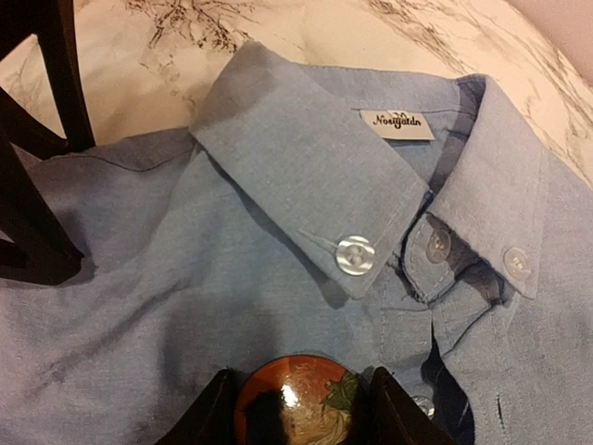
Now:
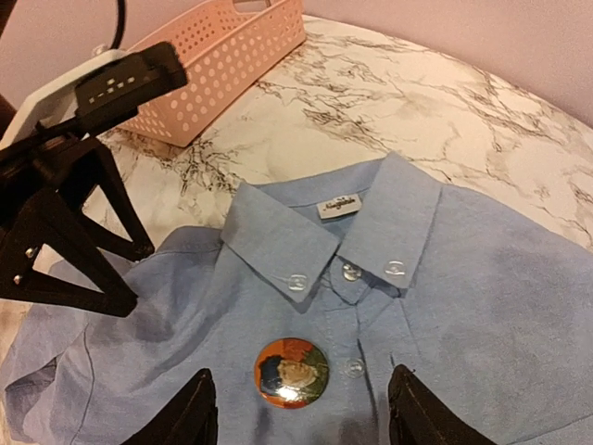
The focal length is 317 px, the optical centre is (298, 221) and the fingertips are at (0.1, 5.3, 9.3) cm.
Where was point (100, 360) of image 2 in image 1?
out of view
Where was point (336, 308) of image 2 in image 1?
[400, 307]
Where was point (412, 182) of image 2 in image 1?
[521, 128]
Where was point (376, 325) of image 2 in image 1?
[468, 347]
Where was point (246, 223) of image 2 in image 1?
[251, 113]
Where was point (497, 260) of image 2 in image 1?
out of view
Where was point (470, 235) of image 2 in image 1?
[578, 230]
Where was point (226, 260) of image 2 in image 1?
[198, 179]
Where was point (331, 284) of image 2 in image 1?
[401, 262]
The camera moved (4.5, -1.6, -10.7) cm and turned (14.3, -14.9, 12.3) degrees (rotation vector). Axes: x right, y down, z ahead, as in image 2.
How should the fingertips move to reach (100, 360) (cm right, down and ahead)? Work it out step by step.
Same point in image 1: out of view, so can't triangulate
Depth: about 17.6 cm
Right of the camera: about -13.7 cm
Down from the camera: about 9.6 cm
From the fingertips = (right, down, depth) - fingertips = (-13.7, 9.6, 17.6) - (0.1, 5.3, 9.3) = (-13.8, 4.3, 8.3) cm
Between the fingers? no
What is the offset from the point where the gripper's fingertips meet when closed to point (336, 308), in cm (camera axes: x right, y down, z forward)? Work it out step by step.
Same point in image 1: (400, 307)
Lens distortion: small
Corrected for the turn = (400, 307) rotated by (-14.3, 14.9, -12.3) degrees = (551, 379)
Shift in x = 551 - 336 = 215 px
Pixels from centre = 551 - 298 = 253 px
Depth = (focal length * move right - pixels from centre * move ahead) / shift = (317 * 4.5 - 253 * (-10.7)) / 215 = (1426.5 - (-2707.1)) / 215 = 4133.6 / 215 = 19.2 cm
Right of the camera = (x - centre x) * depth / focal length = (336 - 298) * 19.2 / 317 = 2.3 cm
Down from the camera = (y - centre y) * depth / focal length = (308 - 221) * 19.2 / 317 = 5.3 cm
From the fingertips = (right, down, depth) - fingertips = (2.3, 5.3, 19.2) - (0.1, 5.3, 9.3) = (2.2, 0.0, 9.9) cm
Between the fingers? no
